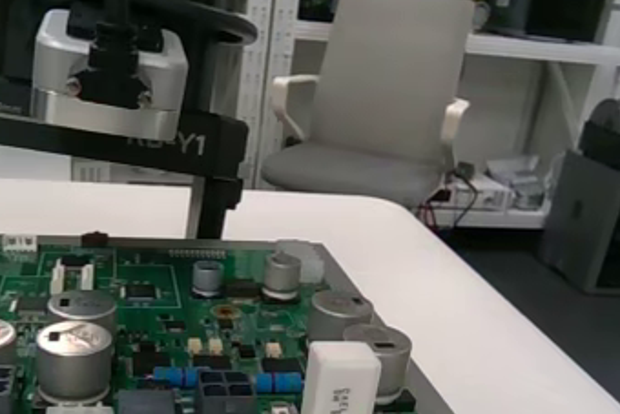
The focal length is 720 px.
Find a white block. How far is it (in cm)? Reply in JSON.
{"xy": [340, 391], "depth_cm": 15.4}
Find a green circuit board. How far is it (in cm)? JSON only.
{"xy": [157, 309], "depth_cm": 22.0}
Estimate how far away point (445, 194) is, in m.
2.680
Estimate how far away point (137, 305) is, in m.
0.222
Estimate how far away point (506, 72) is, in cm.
288.8
